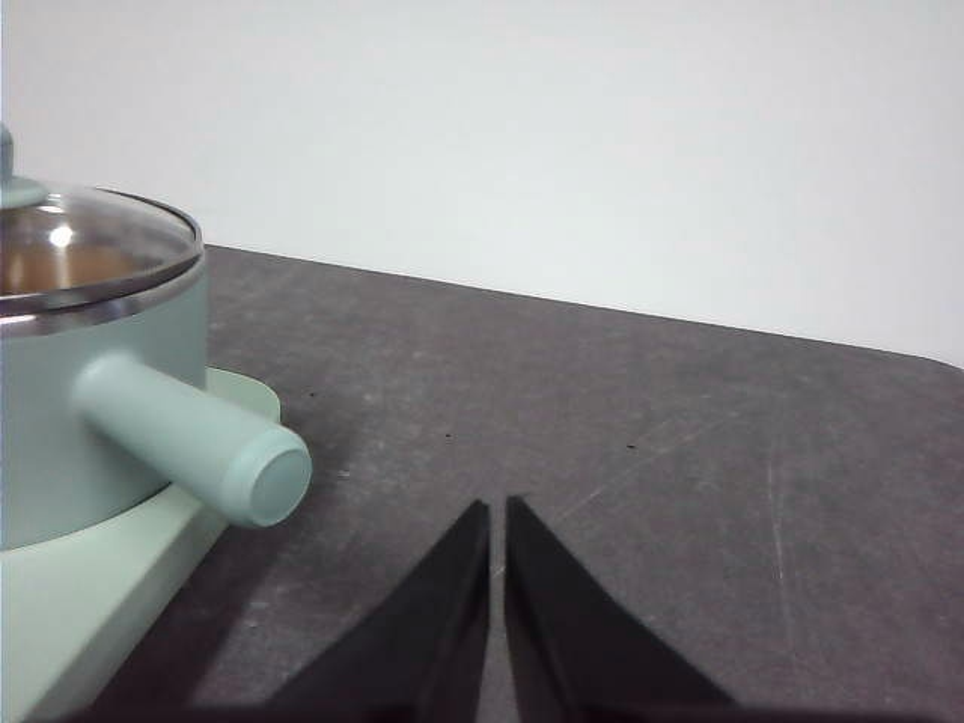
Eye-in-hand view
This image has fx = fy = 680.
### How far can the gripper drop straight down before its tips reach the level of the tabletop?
15.7 centimeters

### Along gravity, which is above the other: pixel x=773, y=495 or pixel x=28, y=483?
pixel x=28, y=483

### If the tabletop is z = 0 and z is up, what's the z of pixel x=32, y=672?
5.6 centimeters

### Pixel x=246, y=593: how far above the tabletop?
0.0 centimeters

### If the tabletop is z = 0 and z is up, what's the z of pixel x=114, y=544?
5.5 centimeters

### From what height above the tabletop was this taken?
23.4 centimeters

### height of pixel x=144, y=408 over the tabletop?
11.4 centimeters

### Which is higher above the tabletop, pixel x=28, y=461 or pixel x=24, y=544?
pixel x=28, y=461

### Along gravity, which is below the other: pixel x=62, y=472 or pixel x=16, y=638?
pixel x=16, y=638

